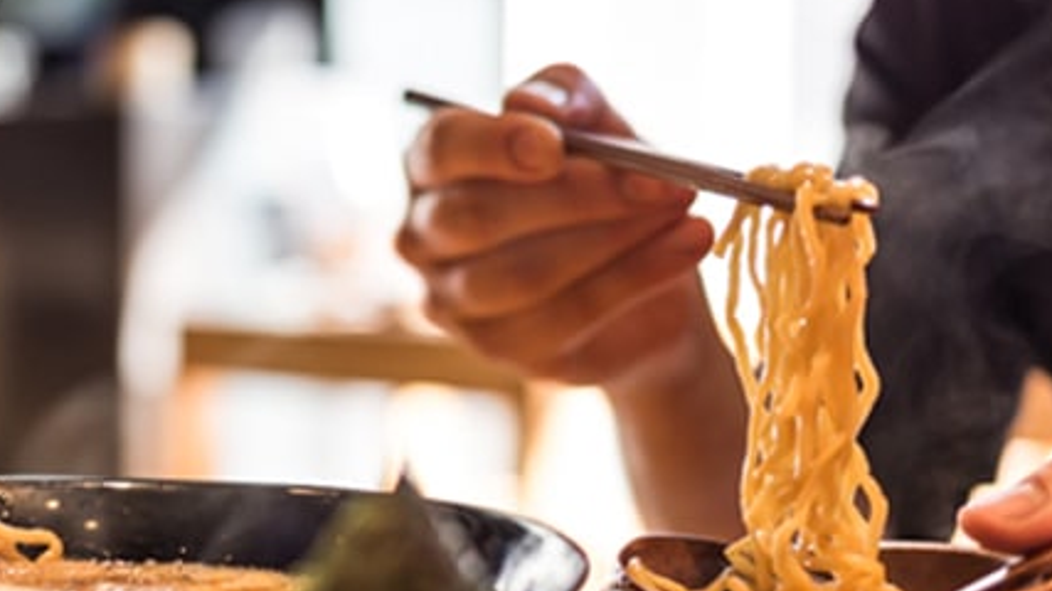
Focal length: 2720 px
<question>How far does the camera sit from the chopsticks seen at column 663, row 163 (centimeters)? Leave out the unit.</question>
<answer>101.4</answer>
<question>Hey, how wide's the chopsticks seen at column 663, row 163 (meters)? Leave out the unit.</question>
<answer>0.010</answer>
